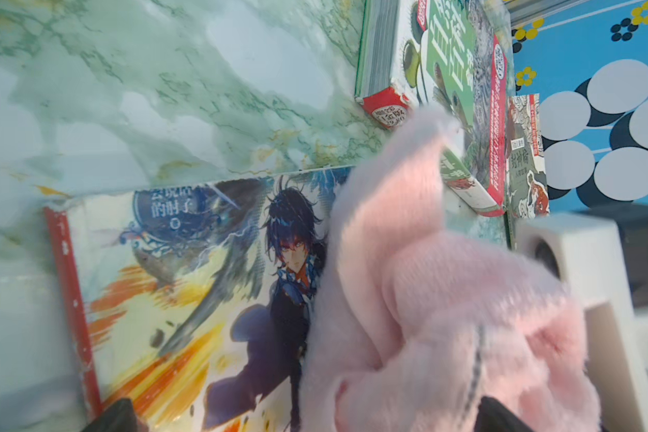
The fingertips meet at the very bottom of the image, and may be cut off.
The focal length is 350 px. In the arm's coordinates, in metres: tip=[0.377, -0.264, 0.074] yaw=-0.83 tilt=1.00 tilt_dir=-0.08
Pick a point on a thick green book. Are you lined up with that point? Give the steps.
Thick green book: at (452, 50)
Where the gripper would land if it went straight down: (212, 385)
Gap right in the image ~ 0.204 m
Gap up in the image ~ 0.205 m
Image right, in the arm's axes = (cos(yaw), sin(yaw)) = (cos(-0.83), sin(-0.83)) = (0.675, -0.738)
Image up, in the arm's axes = (-sin(yaw), cos(yaw)) = (0.738, 0.675)
Move = gap right * image right + gap up * image up = 0.204 * (0.675, -0.738) + 0.205 * (0.738, 0.675) = (0.289, -0.012) m
Goal = tip + move = (0.377, -0.264) + (0.289, -0.012) = (0.666, -0.276) m
Length of the move = sqrt(0.289**2 + (-0.012)**2) = 0.289 m
Lined up (within 0.02 m)? 0.289 >= 0.02, so no
